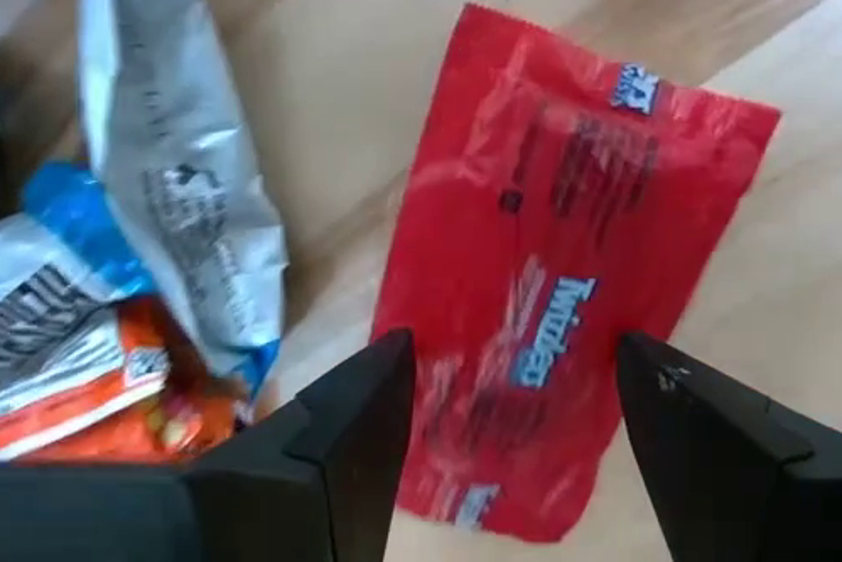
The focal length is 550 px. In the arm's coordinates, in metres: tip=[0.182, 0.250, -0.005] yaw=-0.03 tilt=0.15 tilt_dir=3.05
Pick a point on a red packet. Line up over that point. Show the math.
Red packet: at (579, 277)
Spot straight below the gripper: (523, 358)
Error right in the picture ≈ 0.010 m
Error up in the picture ≈ 0.017 m
Picture right, in the arm's axes = (cos(yaw), sin(yaw)) = (cos(-0.03), sin(-0.03)) = (1.000, -0.030)
Picture up, in the arm's axes = (-sin(yaw), cos(yaw)) = (0.030, 1.000)
Move = error right · picture right + error up · picture up = 0.010 · (1.000, -0.030) + 0.017 · (0.030, 1.000) = (0.011, 0.017) m
New position = tip + move = (0.182, 0.250) + (0.011, 0.017) = (0.193, 0.267) m
Length of the move = √(0.011² + 0.017²) = 0.02025 m
Lined up before moving (within 0.02 m)? 0.02025 ≥ 0.02, so no
